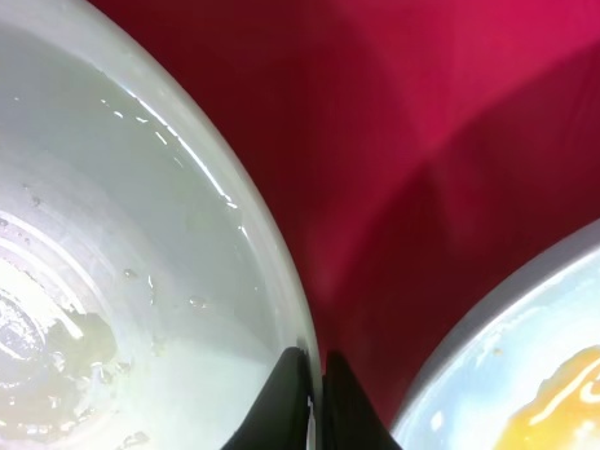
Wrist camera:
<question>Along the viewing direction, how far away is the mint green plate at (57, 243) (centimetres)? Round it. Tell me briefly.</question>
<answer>It's about 10 cm away.</answer>
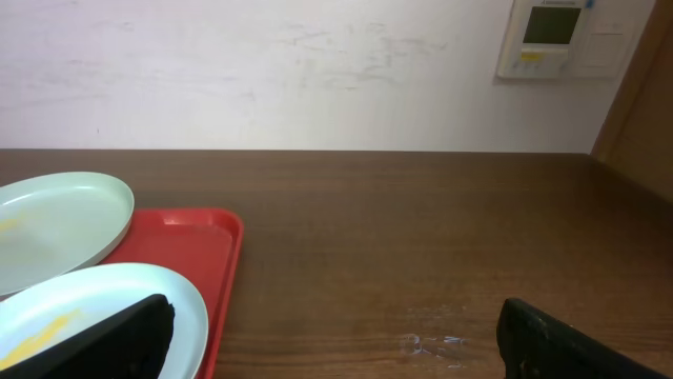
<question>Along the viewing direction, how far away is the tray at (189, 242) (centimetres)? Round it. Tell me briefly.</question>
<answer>It's about 38 cm away.</answer>
